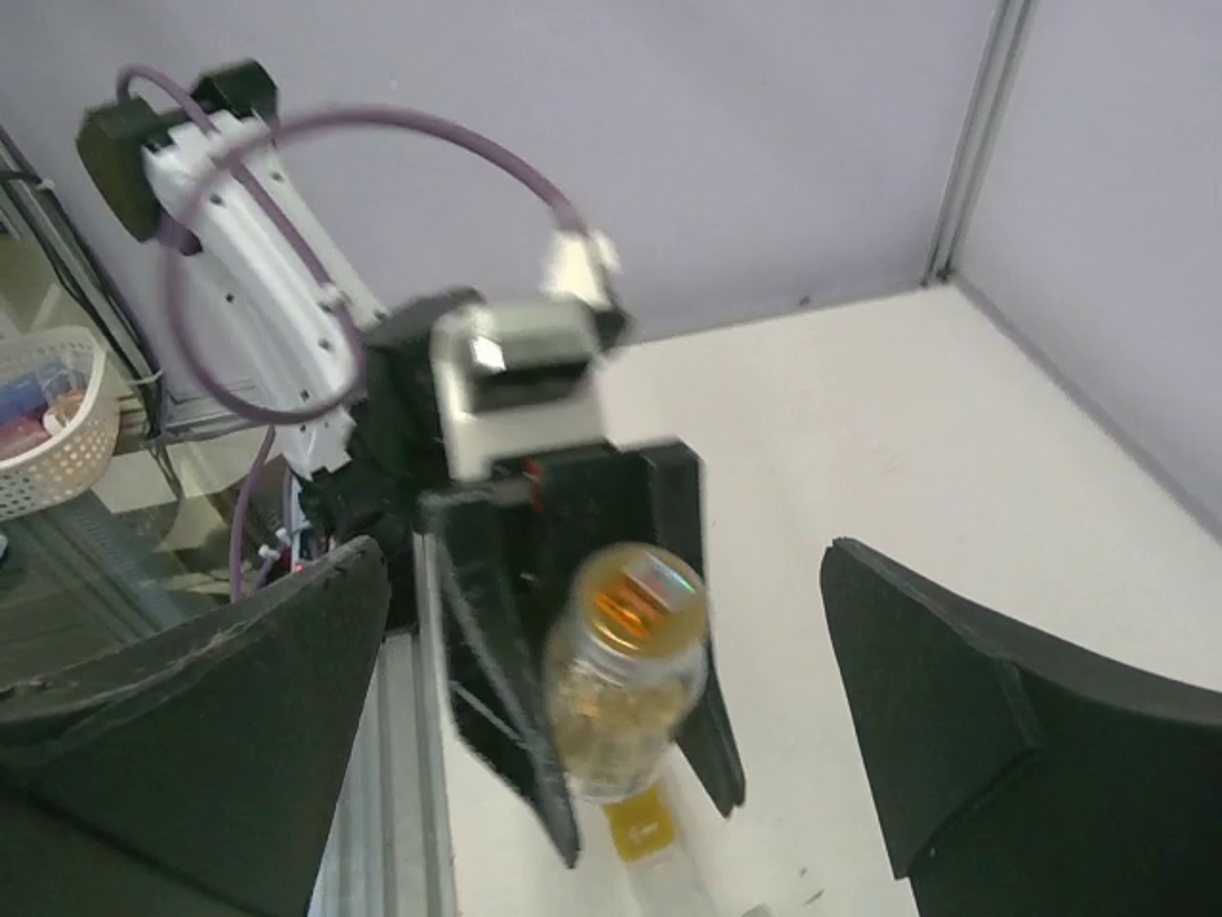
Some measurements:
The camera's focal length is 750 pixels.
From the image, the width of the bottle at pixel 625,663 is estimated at 5.0 cm.
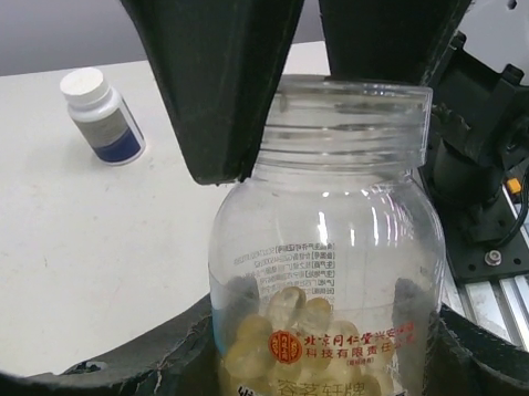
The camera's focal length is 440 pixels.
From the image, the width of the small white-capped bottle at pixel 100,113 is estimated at 5.0 cm.
